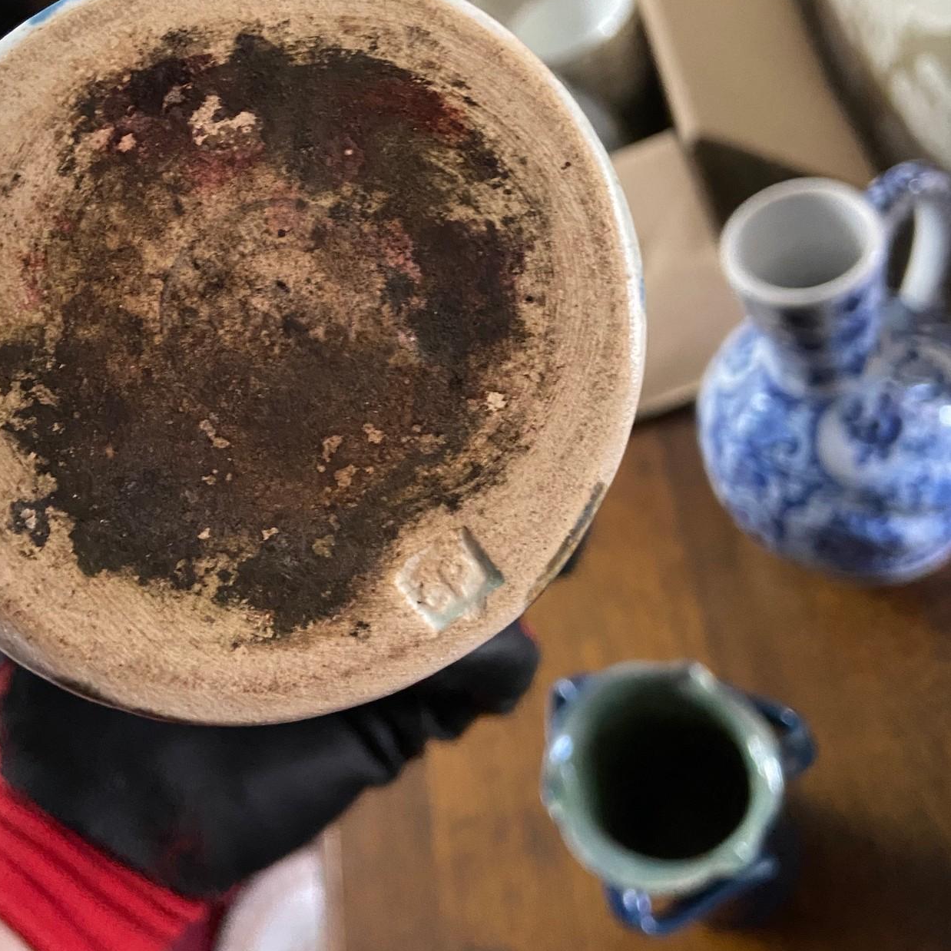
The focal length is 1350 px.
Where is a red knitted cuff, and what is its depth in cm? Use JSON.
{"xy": [49, 885], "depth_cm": 29.6}
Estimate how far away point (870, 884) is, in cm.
30.9
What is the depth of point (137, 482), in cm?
21.5
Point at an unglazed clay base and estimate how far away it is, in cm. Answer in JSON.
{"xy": [246, 336], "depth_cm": 21.5}
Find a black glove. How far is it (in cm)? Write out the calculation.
Position in the image: (230, 771)
Opposite edges: (18, 790), (525, 688)
Size in pixels = sqrt((525 - 18)**2 + (790 - 688)**2) = 517 px
Real size ~ 11.6 cm
Depth = focal length * real size / size in pixels = 1350 * 11.6 / 517 = 30.3 cm
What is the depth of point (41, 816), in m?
0.30
